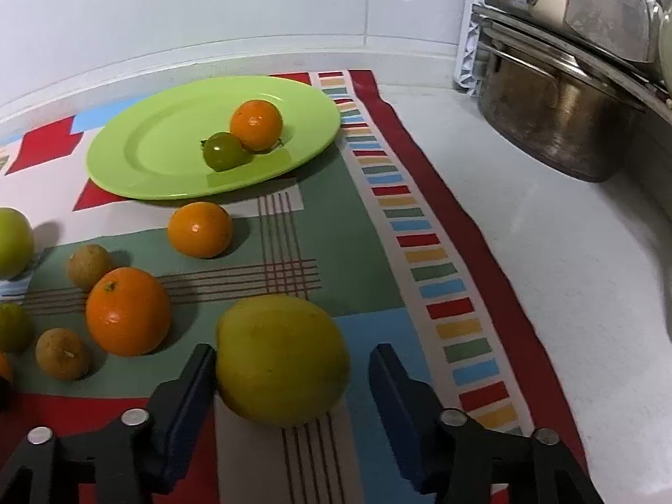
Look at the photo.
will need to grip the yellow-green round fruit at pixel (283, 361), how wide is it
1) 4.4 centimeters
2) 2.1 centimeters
1)
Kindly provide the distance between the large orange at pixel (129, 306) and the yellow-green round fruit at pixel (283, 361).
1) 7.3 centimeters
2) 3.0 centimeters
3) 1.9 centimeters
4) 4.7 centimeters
1)
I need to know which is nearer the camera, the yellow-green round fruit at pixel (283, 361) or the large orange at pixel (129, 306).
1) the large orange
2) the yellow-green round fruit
2)
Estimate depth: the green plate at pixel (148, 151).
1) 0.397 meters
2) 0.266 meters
2)
